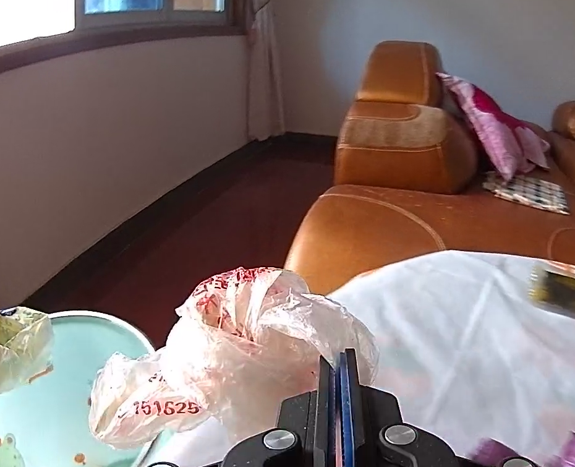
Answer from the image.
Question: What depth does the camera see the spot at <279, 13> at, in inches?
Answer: 92.9in.

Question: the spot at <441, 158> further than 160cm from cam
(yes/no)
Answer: No.

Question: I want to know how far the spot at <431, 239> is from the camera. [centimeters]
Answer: 85.4cm.

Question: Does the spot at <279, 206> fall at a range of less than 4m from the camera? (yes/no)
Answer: Yes.

